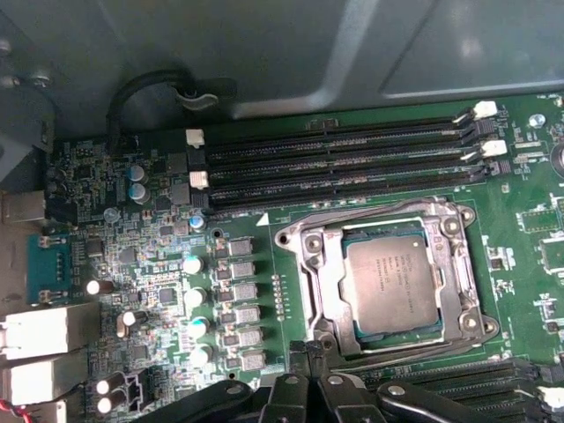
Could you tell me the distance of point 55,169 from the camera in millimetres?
168

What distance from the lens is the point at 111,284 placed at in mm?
163

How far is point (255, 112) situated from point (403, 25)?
3.21 inches

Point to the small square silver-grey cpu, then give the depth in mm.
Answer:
(389, 285), 163 mm

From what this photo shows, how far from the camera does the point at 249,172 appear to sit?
0.574ft

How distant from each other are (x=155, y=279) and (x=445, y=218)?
0.144m

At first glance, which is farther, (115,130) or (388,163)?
(388,163)

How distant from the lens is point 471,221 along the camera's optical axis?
0.177m

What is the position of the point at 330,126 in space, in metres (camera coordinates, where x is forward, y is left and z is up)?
(0.182, -0.025, 0.047)

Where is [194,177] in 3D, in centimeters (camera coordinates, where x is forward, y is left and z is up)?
(15.4, 3.9, 1.7)

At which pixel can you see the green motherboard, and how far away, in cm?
(520, 229), 17.9 cm

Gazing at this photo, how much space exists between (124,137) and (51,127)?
0.039 meters

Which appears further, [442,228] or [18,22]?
[442,228]

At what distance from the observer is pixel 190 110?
0.552 feet

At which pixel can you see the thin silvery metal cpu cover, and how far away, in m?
(310, 265), 0.165 m

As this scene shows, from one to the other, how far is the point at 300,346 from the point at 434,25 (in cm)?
13.4

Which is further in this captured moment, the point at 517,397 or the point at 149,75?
the point at 517,397

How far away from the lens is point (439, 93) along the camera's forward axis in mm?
181

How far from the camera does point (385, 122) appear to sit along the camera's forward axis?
0.602 feet

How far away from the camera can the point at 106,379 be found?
14.8 cm
